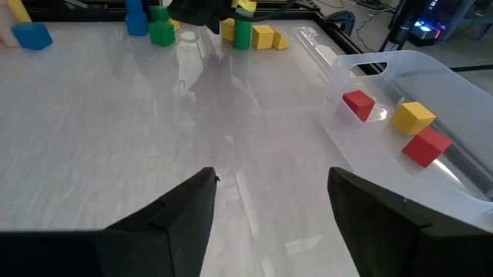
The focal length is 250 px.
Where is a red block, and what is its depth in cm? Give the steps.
Pixel: (428, 143)
Opposite edges: (413, 159), (439, 133)
Apparent span = sqrt((439 - 413)^2 + (159 - 133)^2) = 37 px
Physical span: about 3.9 cm
Distance = focal length * physical span / apparent span = 250 * 3.9 / 37 = 26.4 cm
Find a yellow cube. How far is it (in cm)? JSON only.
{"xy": [413, 118], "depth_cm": 30.9}
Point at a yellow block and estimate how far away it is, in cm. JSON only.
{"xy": [19, 11], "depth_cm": 39.3}
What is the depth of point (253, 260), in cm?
20.9
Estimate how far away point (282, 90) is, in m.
0.377
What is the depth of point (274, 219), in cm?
23.6
